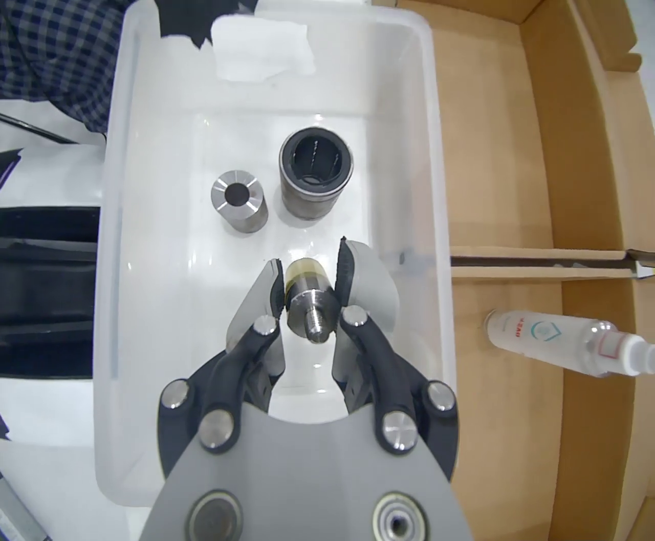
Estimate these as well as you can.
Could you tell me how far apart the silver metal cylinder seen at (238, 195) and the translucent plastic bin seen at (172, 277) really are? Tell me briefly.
0.099 m
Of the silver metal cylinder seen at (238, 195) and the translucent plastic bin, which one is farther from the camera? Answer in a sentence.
That's the translucent plastic bin.
